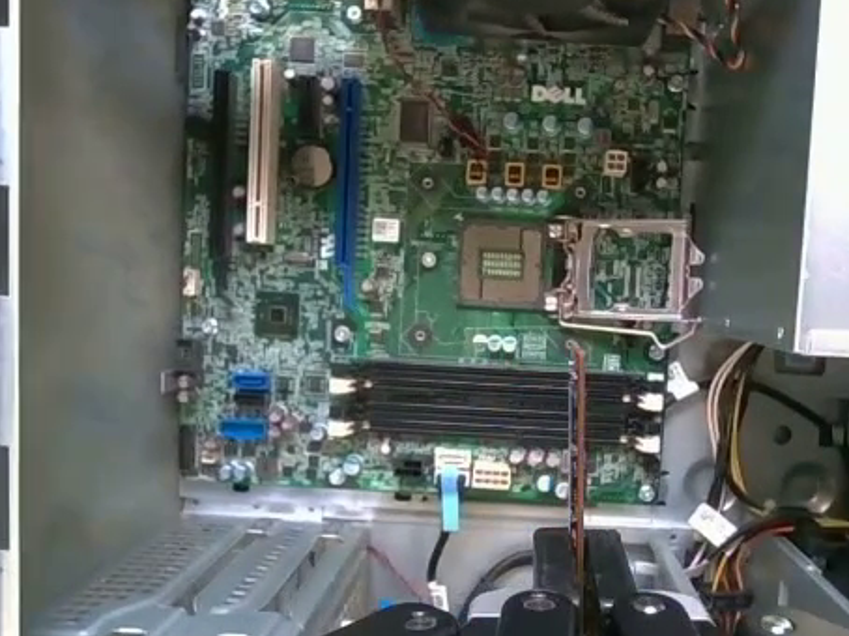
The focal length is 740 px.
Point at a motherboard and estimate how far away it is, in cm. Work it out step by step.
Position in the image: (421, 210)
Endpoints: (185, 237), (693, 263)
Span in pixels = √((693 - 185)² + (263 - 237)²) = 509 px
Physical span ≈ 24.5 cm
Depth = focal length × physical span / span in pixels = 740 × 24.5 / 509 = 35.6 cm
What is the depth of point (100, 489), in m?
0.305
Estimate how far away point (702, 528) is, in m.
0.354
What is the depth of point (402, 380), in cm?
36.4
